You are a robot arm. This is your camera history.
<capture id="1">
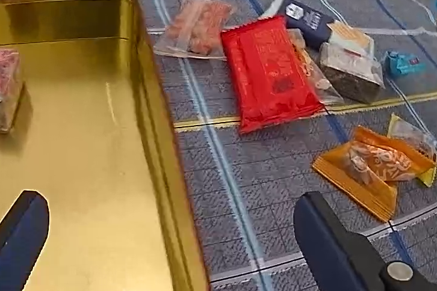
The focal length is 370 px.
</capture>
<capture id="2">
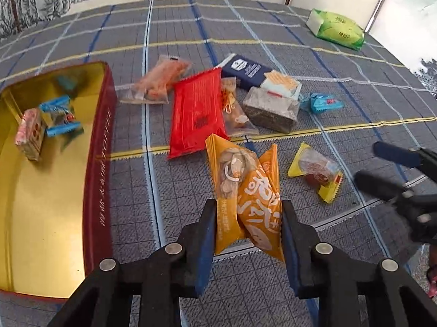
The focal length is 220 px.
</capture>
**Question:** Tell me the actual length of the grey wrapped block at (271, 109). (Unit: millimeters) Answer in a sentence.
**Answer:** I'd guess 63 millimeters.

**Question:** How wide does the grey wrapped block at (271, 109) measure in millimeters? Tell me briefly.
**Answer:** About 40 millimeters, judging by the image.

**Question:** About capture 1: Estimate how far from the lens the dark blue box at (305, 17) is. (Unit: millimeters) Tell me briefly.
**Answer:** About 356 millimeters.

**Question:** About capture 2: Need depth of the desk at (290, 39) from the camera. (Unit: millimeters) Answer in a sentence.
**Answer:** I'd say 433 millimeters.

